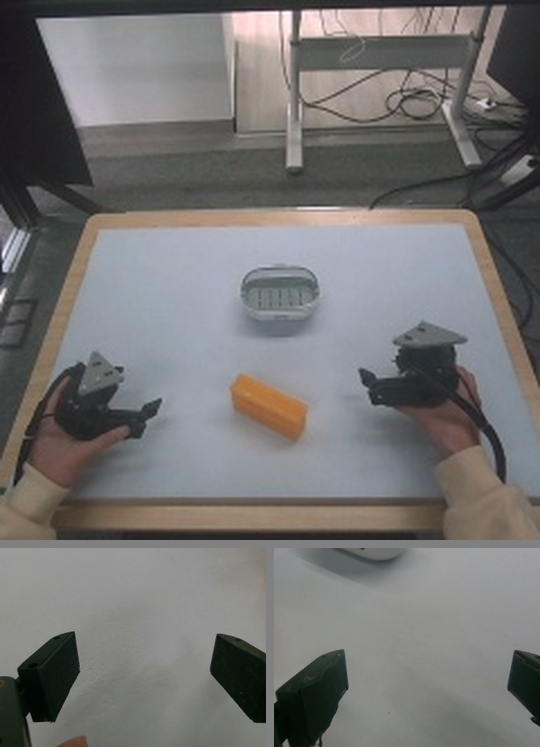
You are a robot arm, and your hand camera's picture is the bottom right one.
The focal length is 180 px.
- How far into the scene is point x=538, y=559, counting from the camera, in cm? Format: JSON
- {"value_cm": 23.2}
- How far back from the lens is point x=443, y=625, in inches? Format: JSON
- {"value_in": 6.6}
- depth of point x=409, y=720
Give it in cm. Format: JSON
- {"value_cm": 12.4}
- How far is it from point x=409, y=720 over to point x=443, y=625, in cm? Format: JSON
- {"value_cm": 8.9}
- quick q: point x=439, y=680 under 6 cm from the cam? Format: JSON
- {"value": false}
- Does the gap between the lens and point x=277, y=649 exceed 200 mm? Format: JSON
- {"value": false}
